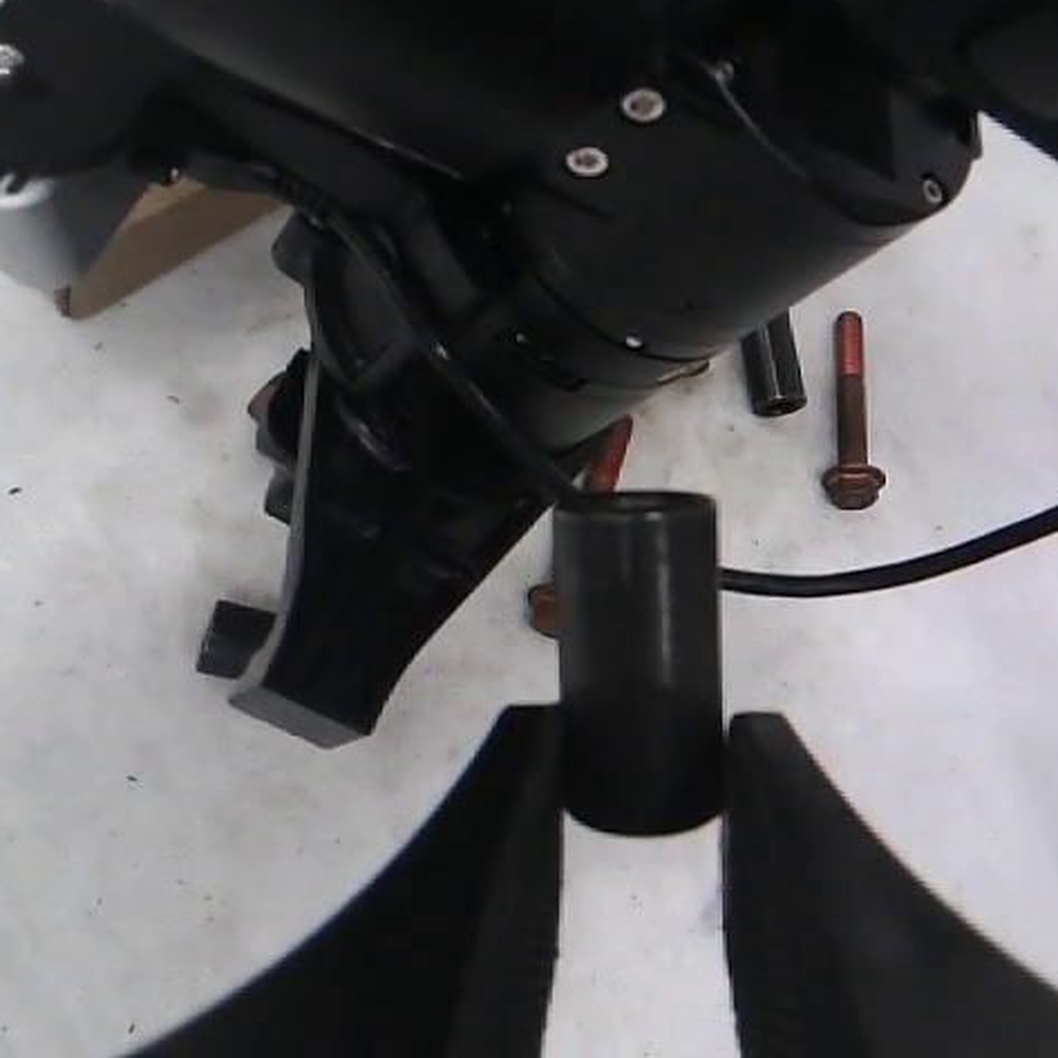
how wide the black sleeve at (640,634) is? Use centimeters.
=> 1.7 cm
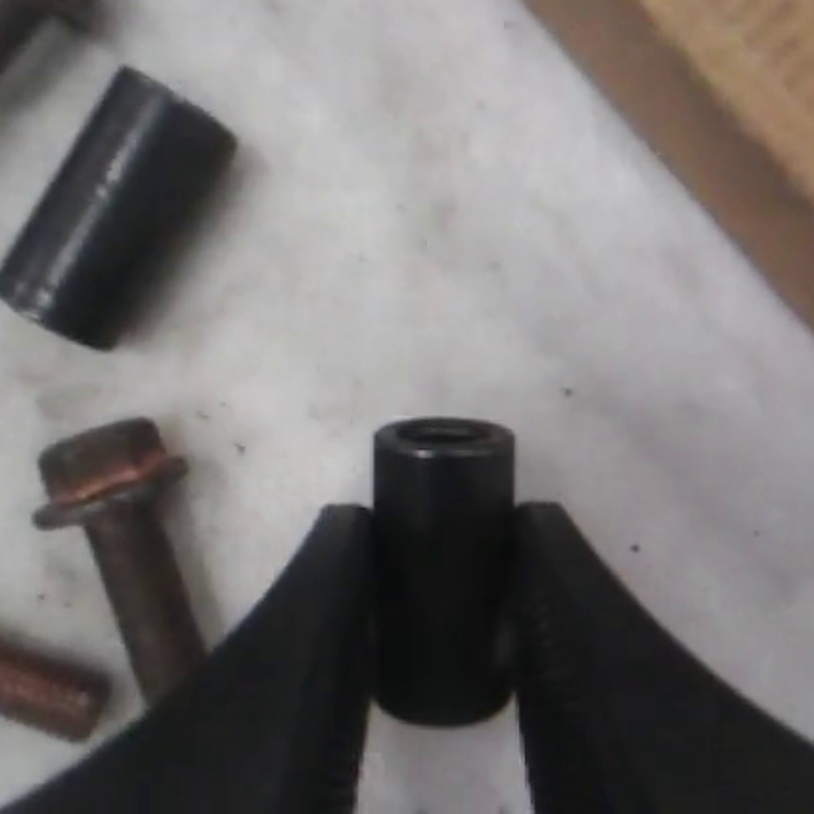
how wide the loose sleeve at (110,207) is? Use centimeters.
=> 1.6 cm
